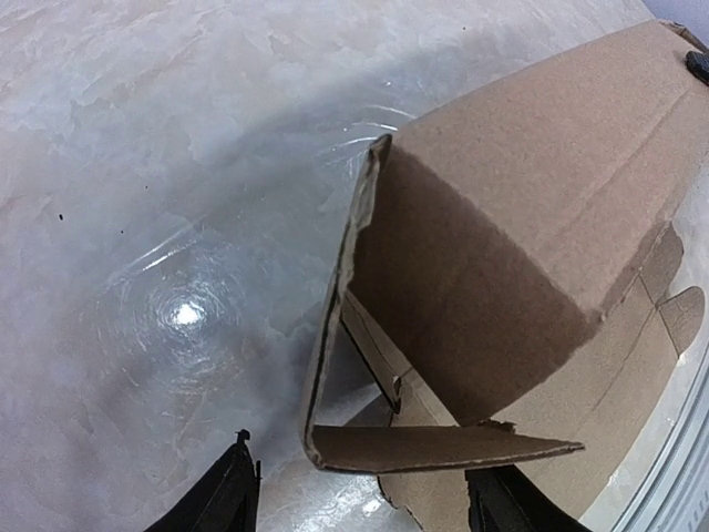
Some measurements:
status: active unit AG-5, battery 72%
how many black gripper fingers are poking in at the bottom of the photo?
there are two black gripper fingers at the bottom.
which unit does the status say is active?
unit AG-5
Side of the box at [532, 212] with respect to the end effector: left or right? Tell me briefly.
From what I can see, right.
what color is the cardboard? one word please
brown
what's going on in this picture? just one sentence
an opened-up brown cardboard box is lying on a shiny, pale marbled surface, with a black gripper's fingers at the bottom edge.
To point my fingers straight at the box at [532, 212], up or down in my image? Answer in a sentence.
I'd say up.
